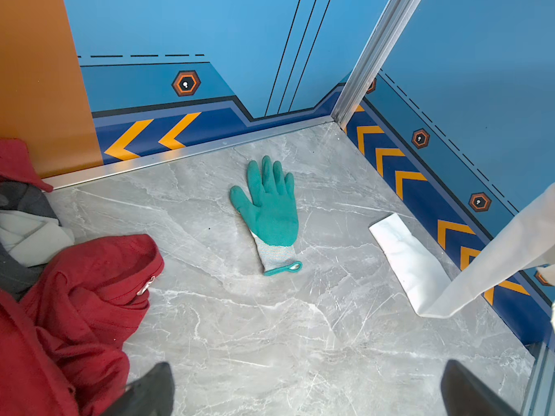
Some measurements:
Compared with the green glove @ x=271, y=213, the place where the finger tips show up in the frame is lower.
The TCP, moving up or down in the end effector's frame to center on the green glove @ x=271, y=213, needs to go 0.12 m down.
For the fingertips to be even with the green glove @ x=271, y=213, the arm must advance 0.38 m.
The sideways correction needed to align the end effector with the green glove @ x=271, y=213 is 0.06 m left.
